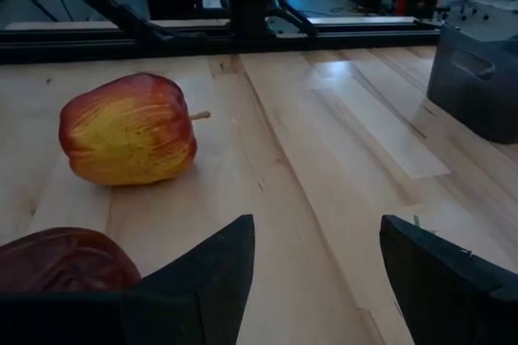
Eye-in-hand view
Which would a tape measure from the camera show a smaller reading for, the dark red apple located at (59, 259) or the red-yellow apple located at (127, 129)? the dark red apple
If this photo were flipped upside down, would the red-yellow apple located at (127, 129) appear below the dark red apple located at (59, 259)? yes
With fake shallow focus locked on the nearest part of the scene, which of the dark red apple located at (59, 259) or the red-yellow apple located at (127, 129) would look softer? the red-yellow apple
